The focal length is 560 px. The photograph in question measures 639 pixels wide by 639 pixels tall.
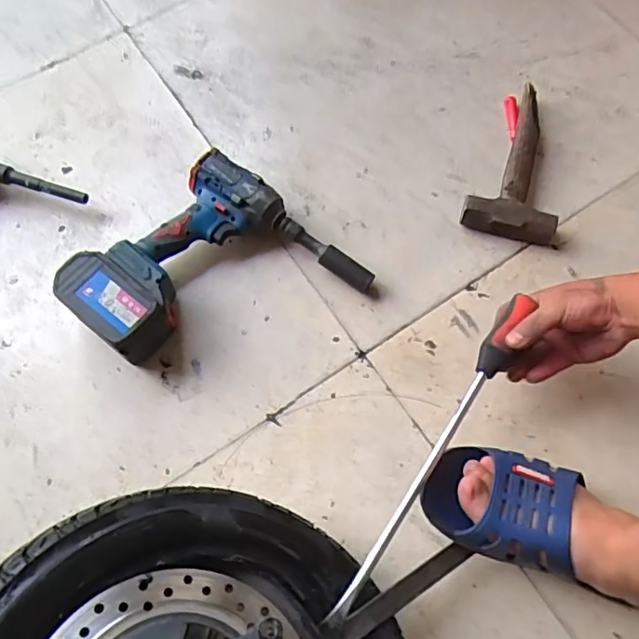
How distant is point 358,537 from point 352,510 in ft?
0.084

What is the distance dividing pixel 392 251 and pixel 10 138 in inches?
20.38

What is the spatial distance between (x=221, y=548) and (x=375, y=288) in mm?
331

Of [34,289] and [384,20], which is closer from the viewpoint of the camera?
[34,289]

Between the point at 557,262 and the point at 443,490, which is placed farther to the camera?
the point at 557,262

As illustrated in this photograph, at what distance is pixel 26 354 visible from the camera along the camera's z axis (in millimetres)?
635

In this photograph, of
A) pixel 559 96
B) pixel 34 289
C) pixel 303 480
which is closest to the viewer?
pixel 303 480

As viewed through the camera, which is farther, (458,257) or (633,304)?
(458,257)

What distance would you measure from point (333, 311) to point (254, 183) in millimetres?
174

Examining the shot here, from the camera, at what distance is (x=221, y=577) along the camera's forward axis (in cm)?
42.9

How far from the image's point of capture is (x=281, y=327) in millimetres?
652

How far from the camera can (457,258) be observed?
2.220ft

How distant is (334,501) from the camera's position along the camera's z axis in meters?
0.582

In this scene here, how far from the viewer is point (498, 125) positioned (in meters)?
0.731

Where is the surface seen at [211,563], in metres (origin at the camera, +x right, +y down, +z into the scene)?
(-0.088, 0.200, 0.460)

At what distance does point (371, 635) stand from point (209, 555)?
15.6cm

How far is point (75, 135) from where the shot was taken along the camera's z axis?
0.740m

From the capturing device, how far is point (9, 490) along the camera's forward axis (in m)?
0.585

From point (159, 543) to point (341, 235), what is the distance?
1.308ft

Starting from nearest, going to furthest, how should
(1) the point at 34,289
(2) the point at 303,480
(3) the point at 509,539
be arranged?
(3) the point at 509,539, (2) the point at 303,480, (1) the point at 34,289

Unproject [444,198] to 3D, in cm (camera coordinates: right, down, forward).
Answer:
(15.7, -15.1, 70.3)

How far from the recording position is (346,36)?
768 mm

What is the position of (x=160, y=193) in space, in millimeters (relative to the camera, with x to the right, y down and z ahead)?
(-200, -159, 704)
